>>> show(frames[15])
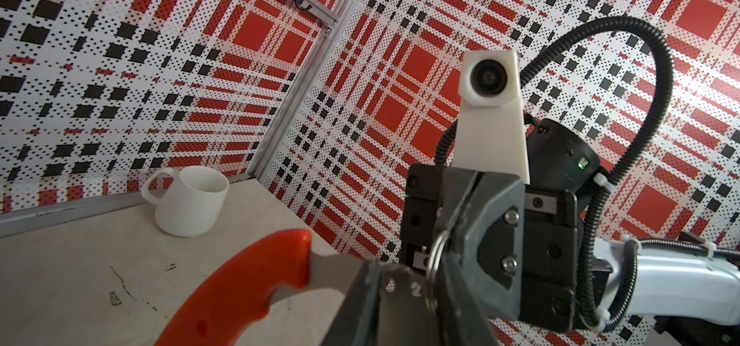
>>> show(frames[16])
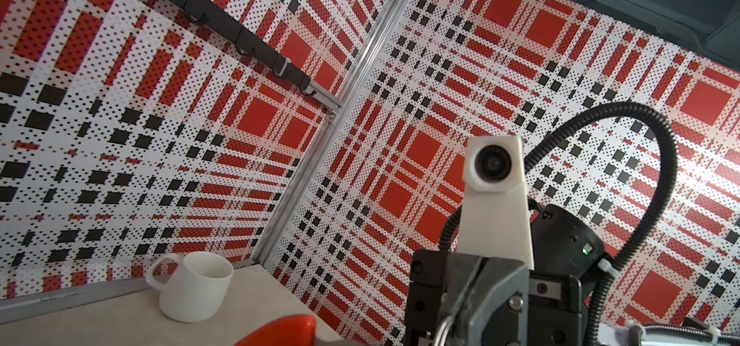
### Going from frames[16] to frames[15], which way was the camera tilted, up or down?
Down

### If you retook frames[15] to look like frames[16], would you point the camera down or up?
Up

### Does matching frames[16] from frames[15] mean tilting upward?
Yes

